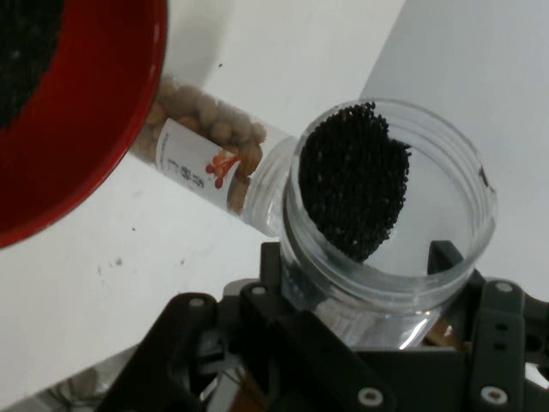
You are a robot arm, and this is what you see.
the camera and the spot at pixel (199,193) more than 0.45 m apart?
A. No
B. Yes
A
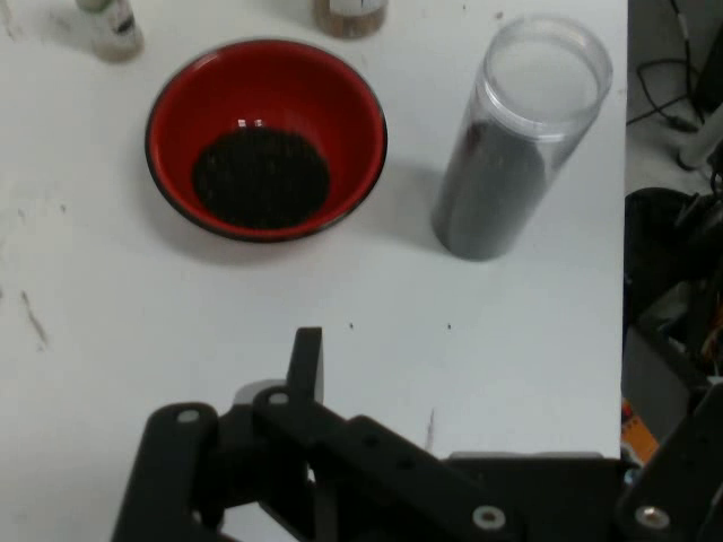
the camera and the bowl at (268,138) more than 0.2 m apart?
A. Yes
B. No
A
